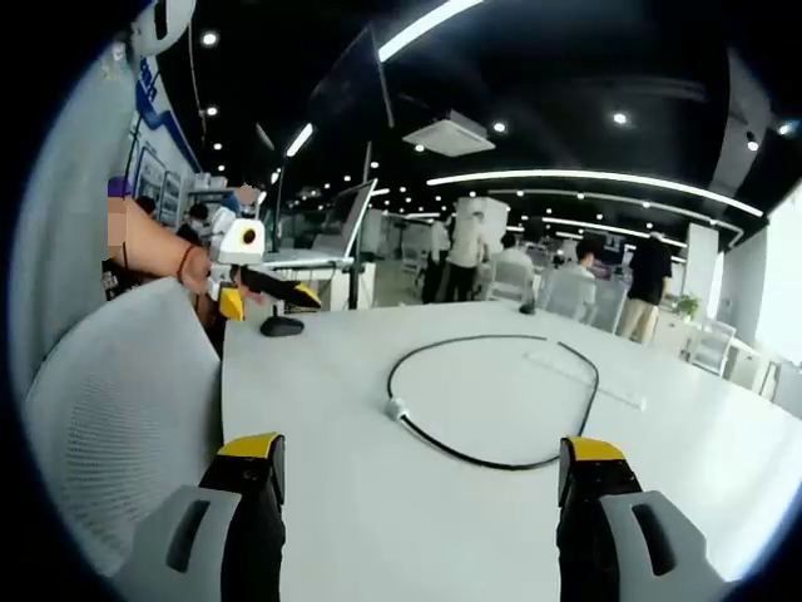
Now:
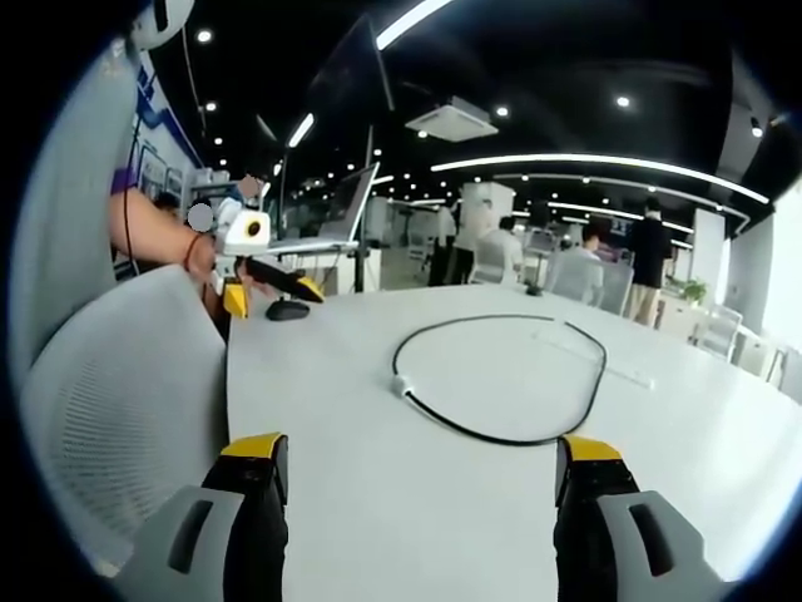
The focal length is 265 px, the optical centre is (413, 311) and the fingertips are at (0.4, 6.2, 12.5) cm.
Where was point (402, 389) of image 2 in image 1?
[397, 413]
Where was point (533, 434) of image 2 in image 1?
[526, 457]
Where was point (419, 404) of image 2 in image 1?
[414, 428]
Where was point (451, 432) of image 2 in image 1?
[446, 455]
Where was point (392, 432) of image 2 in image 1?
[386, 453]
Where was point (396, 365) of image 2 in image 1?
[391, 387]
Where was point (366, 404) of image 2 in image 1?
[360, 425]
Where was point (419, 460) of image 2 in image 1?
[413, 485]
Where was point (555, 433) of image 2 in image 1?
[548, 456]
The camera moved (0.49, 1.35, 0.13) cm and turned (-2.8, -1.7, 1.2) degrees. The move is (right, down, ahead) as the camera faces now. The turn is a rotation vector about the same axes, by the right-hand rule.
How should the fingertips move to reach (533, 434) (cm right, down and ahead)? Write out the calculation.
In image 1: (526, 457)
Lens distortion: too large to triangulate
Depth ≈ 25.0 cm
Right of the camera ≈ 13.3 cm
Down from the camera ≈ 13.6 cm
Offset = (right, down, depth) − fingertips = (13.3, 13.6, 25.0) − (0.4, 6.2, 12.5) = (12.9, 7.4, 12.5) cm
Would the fingertips close on that exact spot? no
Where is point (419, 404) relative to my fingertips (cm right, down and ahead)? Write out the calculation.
In image 1: (414, 428)
Lens distortion: small
With the camera's turn undone = (414, 428) rotated by (2.8, 1.7, -1.2) degrees = (424, 413)
Disparity in y = 413 − 404 = 9 px, too small to triangulate
Depth ≈ 28.9 cm
Right of the camera ≈ 0.7 cm
Down from the camera ≈ 10.5 cm
Offset = (right, down, depth) − fingertips = (0.7, 10.5, 28.9) − (0.4, 6.2, 12.5) = (0.3, 4.3, 16.4) cm
Would the fingertips close on that exact spot? no
